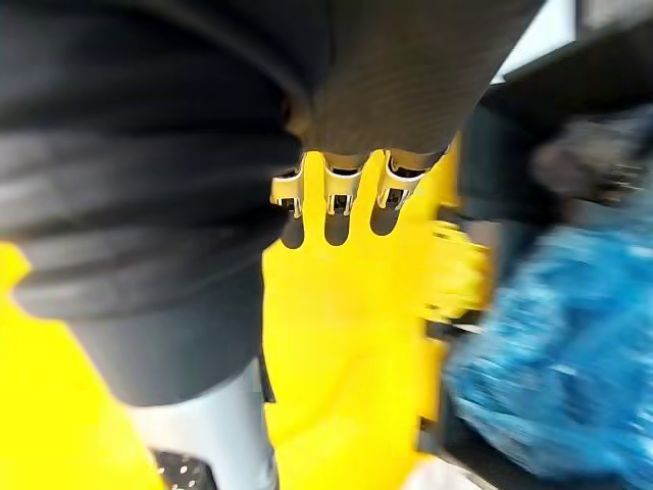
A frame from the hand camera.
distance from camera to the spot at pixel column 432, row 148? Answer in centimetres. 9.2 centimetres.
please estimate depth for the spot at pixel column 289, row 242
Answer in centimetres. 17.5 centimetres.
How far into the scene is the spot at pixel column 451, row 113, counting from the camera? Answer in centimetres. 7.8 centimetres.
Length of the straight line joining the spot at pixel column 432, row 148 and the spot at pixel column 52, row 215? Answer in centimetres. 9.1 centimetres.
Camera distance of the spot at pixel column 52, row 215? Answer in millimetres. 42 millimetres.
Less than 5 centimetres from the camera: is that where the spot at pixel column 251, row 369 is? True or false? False.
